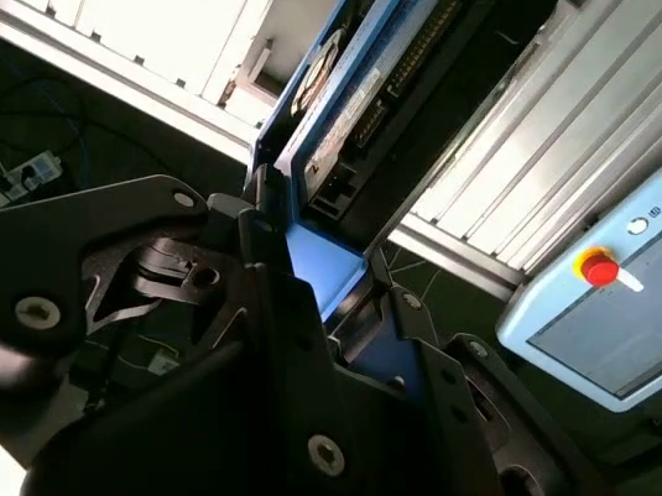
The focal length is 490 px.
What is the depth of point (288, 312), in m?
0.090
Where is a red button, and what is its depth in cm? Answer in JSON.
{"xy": [598, 270], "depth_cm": 45.3}
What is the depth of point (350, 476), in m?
0.065
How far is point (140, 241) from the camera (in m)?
0.098
